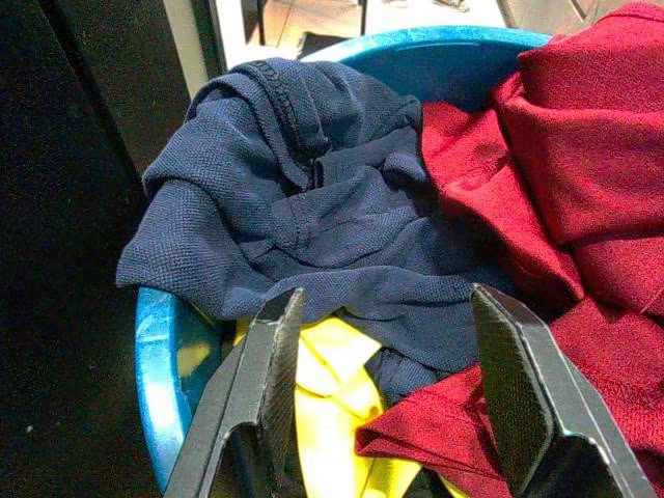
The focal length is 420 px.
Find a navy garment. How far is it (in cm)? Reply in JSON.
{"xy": [288, 184], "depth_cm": 21.4}
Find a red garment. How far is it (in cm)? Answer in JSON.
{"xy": [571, 196], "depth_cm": 16.6}
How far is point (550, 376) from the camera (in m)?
0.07
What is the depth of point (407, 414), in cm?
18.4
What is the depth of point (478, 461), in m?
0.17
